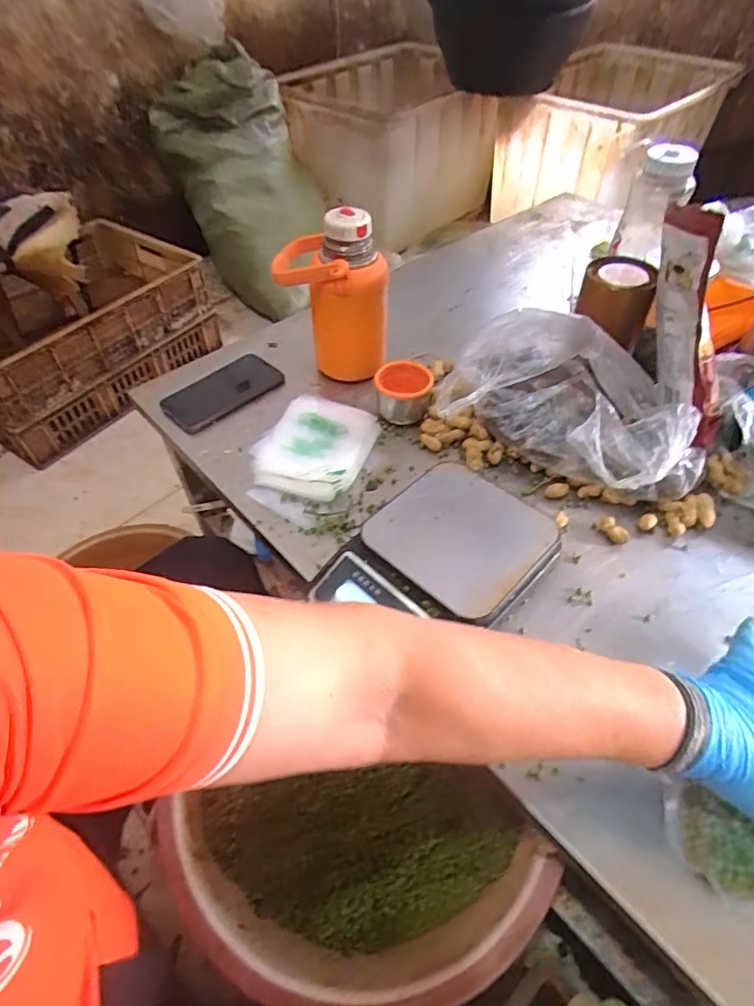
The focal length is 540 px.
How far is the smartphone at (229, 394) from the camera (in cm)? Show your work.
Edge pixels: (171, 421), (273, 366)
Real size across the view ~ 15.4 cm
Size in the image = sqrt((273 - 171)**2 + (421 - 366)**2) = 116 px
Depth = focal length * real size / size in the image = 540 * 15.4 / 116 = 71.7 cm
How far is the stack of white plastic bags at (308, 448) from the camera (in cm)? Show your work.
Edge pixels: (257, 443), (359, 473)
Real size across the view ~ 12.7 cm
Size in the image = sqrt((359 - 257)**2 + (473 - 443)**2) = 106 px
Depth = focal length * real size / size in the image = 540 * 12.7 / 106 = 64.7 cm
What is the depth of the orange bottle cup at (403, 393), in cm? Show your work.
Edge pixels: (403, 360), (403, 426)
Real size across the view ~ 8.3 cm
Size in the image = 426 - 360 = 66 px
Depth = focal length * real size / size in the image = 540 * 8.3 / 66 = 67.9 cm
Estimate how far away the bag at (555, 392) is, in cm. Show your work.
Edge pixels: (463, 352), (701, 476)
Real size across the view ~ 29.6 cm
Size in the image = sqrt((701 - 463)**2 + (476 - 352)**2) = 268 px
Depth = focal length * real size / size in the image = 540 * 29.6 / 268 = 59.6 cm
